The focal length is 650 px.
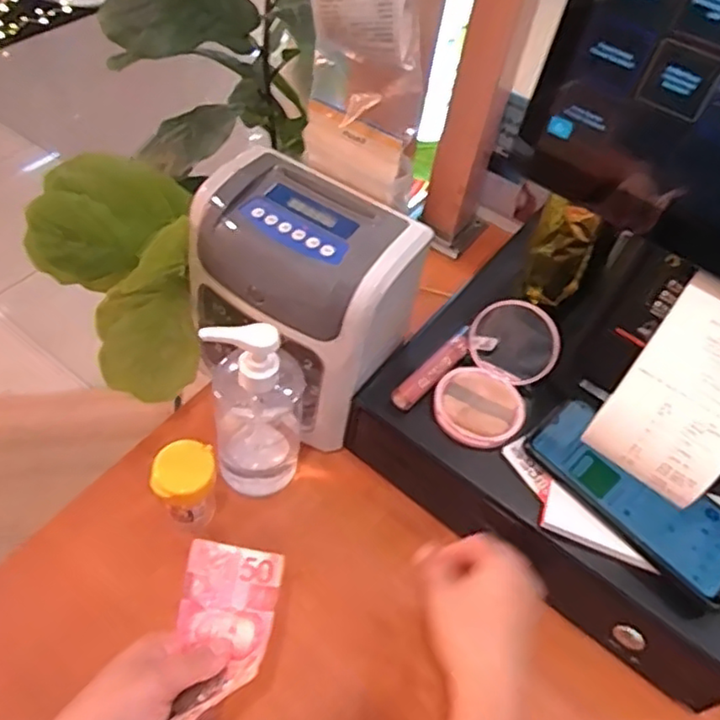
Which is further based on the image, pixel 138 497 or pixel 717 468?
pixel 138 497

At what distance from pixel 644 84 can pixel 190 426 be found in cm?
45.4

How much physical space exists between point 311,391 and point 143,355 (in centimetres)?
14.6

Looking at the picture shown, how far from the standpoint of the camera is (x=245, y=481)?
58.5 centimetres

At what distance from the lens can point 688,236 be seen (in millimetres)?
803

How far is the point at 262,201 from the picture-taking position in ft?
1.686

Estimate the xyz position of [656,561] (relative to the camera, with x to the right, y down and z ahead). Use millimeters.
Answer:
(203, 137, 477)

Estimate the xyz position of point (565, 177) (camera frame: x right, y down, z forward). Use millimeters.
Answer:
(256, -230, 814)

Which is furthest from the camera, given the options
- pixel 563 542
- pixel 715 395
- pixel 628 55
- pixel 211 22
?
pixel 211 22

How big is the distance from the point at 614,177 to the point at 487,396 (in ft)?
1.411

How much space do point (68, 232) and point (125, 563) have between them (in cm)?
28.1

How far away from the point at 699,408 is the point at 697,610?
14.6 cm

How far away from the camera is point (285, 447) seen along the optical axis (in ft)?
1.842

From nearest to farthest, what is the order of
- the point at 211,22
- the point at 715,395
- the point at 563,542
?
1. the point at 715,395
2. the point at 563,542
3. the point at 211,22

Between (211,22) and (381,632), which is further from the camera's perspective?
(211,22)

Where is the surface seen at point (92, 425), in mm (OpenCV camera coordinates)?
(-682, 164, 1641)

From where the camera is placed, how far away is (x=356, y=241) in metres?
0.497

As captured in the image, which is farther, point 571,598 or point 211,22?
point 211,22

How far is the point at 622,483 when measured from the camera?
0.503m

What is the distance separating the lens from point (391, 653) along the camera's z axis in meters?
0.521

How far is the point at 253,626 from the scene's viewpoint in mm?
440

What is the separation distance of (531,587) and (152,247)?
369 mm

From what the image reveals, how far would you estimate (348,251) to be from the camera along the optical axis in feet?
1.613
